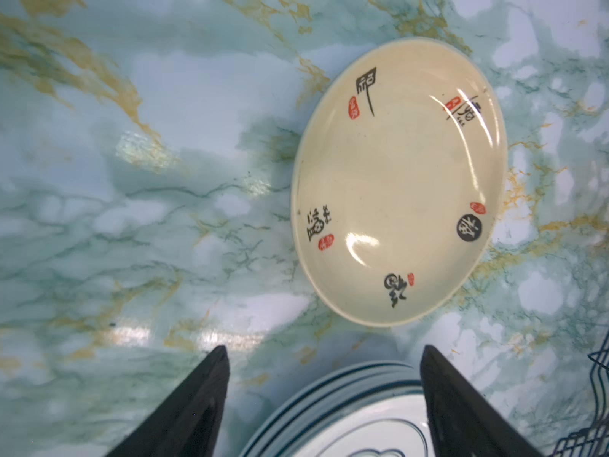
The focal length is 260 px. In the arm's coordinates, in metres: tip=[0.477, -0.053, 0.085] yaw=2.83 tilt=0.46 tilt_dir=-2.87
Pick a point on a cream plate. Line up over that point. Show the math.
Cream plate: pixel (397, 182)
Spot straight below the gripper: (277, 280)
Error right in the image ≈ 0.083 m
Error up in the image ≈ 0.052 m
Image right, in the arm's axes = (cos(yaw), sin(yaw)) = (cos(2.83), sin(2.83)) = (-0.952, 0.307)
Image up, in the arm's axes = (-sin(yaw), cos(yaw)) = (-0.307, -0.952)
Move = error right · image right + error up · image up = 0.083 · (-0.952, 0.307) + 0.052 · (-0.307, -0.952) = (-0.095, -0.024) m
Goal = tip + move = (0.477, -0.053) + (-0.095, -0.024) = (0.382, -0.077) m
Distance to move = √((-0.095)² + (-0.024)²) = 0.098 m
Lined up to begin with (within 0.02 m)? 0.098 ≥ 0.02, so no
